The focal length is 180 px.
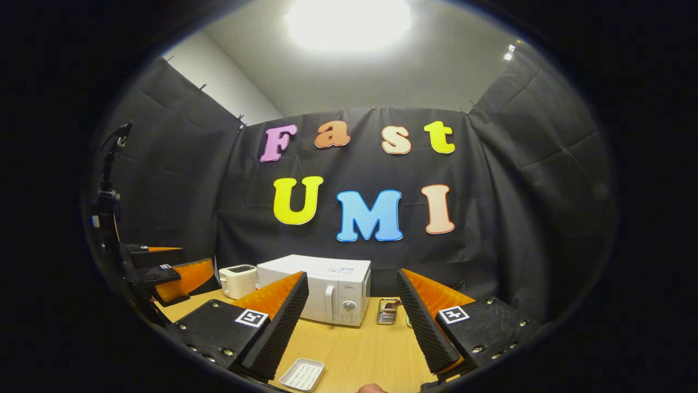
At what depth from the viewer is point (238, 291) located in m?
0.55

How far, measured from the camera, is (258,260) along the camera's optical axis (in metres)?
0.93

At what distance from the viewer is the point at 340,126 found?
1.09 m

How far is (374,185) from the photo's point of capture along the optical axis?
3.148 ft

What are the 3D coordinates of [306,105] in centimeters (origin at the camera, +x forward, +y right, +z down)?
(238.1, -70.7, -174.3)

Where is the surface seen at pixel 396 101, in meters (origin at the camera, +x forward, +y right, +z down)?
(2.199, 0.701, -1.716)

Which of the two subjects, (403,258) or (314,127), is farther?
(314,127)

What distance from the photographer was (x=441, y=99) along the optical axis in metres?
1.92

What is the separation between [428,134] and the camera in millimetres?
996

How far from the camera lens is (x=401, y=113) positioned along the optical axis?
1071mm

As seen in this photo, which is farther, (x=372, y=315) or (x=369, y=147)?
(x=369, y=147)

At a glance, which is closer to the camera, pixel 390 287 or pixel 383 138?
pixel 390 287

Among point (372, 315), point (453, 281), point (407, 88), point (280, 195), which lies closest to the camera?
point (372, 315)

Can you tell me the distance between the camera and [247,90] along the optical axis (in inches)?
67.44

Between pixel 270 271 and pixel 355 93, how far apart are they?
2656mm

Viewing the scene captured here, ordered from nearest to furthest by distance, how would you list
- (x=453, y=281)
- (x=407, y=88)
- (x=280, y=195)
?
(x=453, y=281) → (x=280, y=195) → (x=407, y=88)

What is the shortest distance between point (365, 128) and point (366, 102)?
5.667 feet

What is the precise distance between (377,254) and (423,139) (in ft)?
2.76

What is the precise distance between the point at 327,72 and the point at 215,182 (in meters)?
2.07

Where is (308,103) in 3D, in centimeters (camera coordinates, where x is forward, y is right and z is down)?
(233.7, -66.2, -175.9)

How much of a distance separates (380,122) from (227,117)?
1.28 metres

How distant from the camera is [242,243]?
0.96 m

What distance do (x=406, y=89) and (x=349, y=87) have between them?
822 mm
